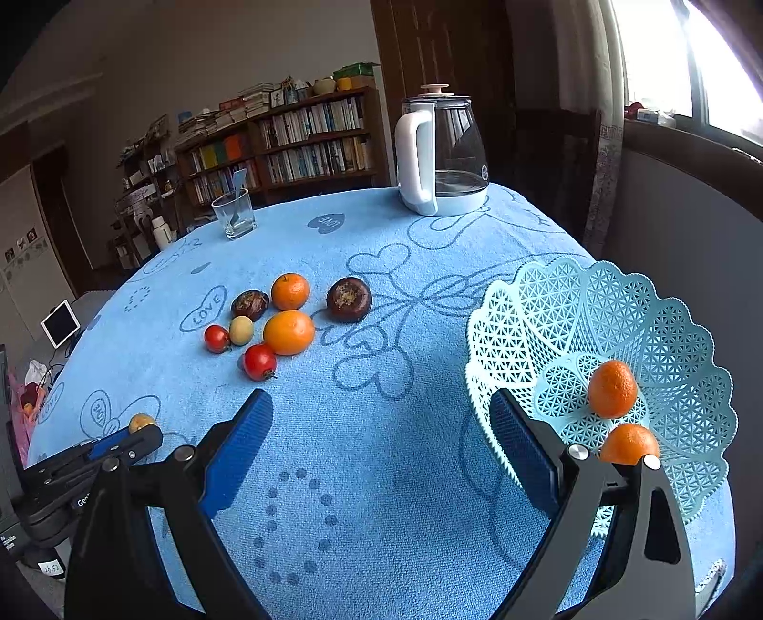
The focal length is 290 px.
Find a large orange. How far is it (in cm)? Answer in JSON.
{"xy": [290, 332], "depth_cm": 23.0}
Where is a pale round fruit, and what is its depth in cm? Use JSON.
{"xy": [242, 328], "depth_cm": 25.5}
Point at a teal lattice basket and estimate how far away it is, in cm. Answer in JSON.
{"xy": [541, 332], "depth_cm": 20.6}
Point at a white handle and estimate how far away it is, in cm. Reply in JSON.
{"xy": [414, 194], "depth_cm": 37.1}
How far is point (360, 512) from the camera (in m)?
0.138
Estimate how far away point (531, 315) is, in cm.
20.6
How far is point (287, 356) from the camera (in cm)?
24.4
